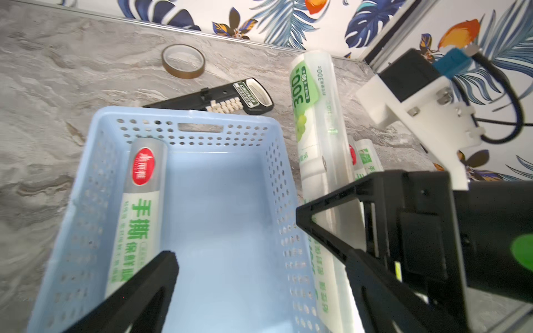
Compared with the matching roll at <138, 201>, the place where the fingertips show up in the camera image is lower.
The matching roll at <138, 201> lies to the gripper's left.
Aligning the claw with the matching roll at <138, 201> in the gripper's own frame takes 0.160 m to the left and 0.066 m down.
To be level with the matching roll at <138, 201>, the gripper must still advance 0.128 m.
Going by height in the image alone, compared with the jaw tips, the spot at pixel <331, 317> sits lower.
